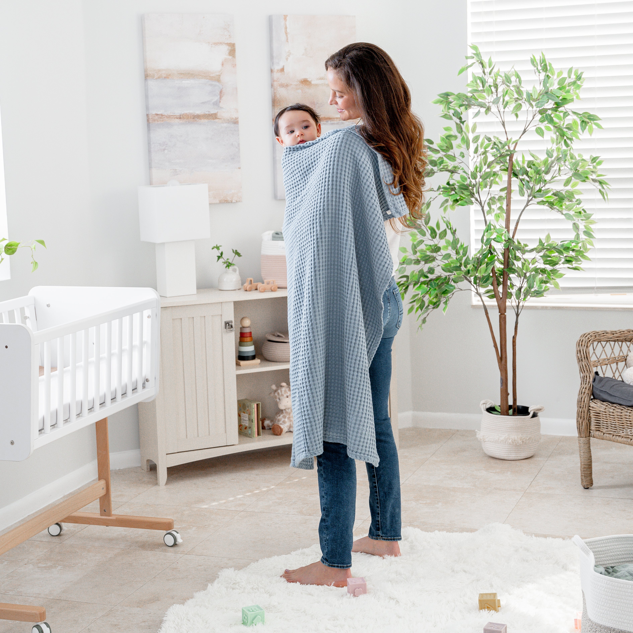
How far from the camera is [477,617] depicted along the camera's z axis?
194 cm

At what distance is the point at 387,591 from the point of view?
6.82 ft

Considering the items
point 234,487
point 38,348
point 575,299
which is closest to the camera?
point 38,348

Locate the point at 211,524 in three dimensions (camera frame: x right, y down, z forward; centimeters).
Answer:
(-36, 71, 268)

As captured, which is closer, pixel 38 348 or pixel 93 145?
pixel 38 348

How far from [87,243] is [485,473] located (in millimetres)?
1850

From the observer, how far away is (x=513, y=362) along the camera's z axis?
3328mm

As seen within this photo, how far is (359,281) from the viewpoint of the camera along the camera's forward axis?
2.00m

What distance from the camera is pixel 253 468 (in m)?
3.30

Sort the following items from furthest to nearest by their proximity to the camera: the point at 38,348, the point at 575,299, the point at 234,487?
the point at 575,299, the point at 234,487, the point at 38,348

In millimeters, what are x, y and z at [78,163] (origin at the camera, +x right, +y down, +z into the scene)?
(-947, -609, 3123)

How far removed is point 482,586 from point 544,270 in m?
1.47

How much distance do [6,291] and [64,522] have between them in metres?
0.81

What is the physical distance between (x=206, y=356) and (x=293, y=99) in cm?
121

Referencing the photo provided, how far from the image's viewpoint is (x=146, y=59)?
10.6ft

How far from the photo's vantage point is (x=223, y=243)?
3.46m

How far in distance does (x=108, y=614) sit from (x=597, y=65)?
2.95 metres

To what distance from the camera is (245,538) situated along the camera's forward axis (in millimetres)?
2543

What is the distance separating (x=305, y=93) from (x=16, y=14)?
123cm

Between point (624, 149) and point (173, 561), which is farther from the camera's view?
point (624, 149)

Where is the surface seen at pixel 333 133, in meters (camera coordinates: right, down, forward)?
(0.04, -0.46, 1.97)

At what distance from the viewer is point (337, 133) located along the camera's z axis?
1.96 meters

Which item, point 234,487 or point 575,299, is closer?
point 234,487
